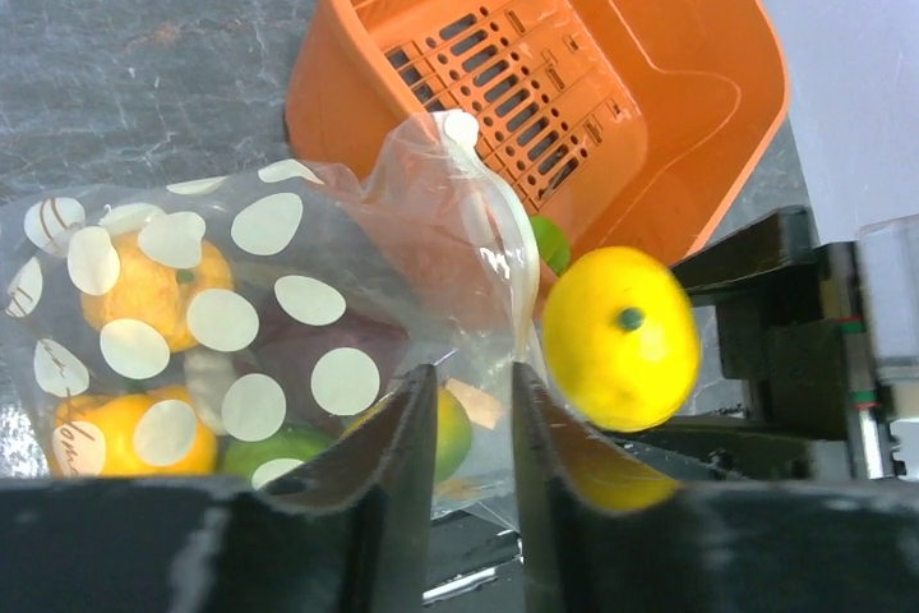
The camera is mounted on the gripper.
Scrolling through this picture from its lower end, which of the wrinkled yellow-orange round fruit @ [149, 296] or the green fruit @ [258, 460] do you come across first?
The green fruit

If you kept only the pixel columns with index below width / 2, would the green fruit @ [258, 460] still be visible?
Yes

